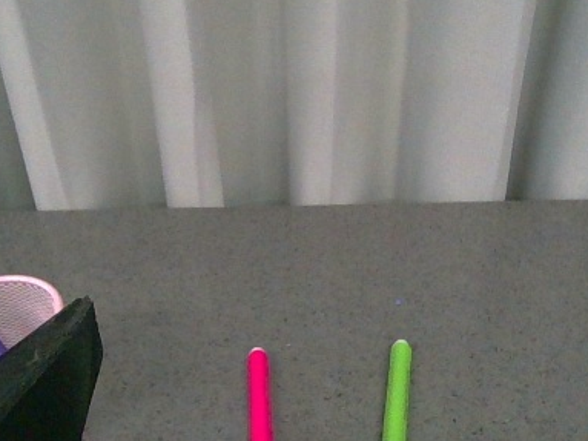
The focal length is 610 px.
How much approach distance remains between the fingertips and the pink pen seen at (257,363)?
25.4 centimeters
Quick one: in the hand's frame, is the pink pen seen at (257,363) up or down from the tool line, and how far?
27.8 centimeters down
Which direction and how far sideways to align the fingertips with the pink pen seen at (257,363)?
3.4 centimeters to the left
